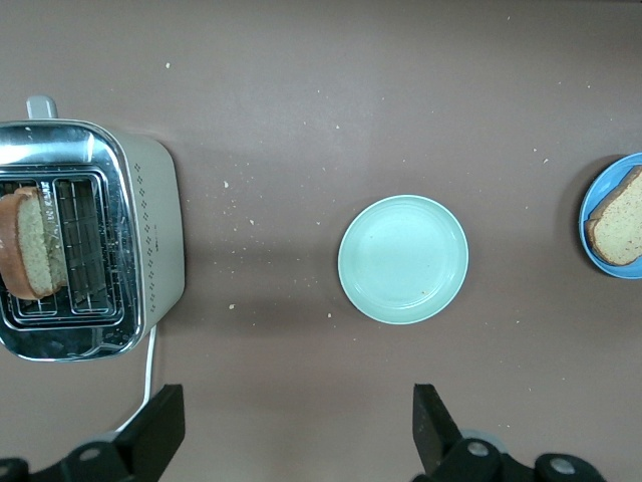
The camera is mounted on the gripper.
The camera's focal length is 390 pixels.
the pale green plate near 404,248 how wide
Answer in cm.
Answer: I'd say 19.9 centimetres.
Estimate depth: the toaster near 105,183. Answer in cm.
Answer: That's 38.0 centimetres.
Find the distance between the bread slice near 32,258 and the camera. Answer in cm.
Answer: I'd say 35.3 centimetres.
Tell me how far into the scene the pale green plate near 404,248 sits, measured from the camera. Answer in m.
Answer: 0.598 metres.
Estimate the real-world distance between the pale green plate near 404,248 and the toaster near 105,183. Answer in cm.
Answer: Roughly 40.8 centimetres in a straight line.
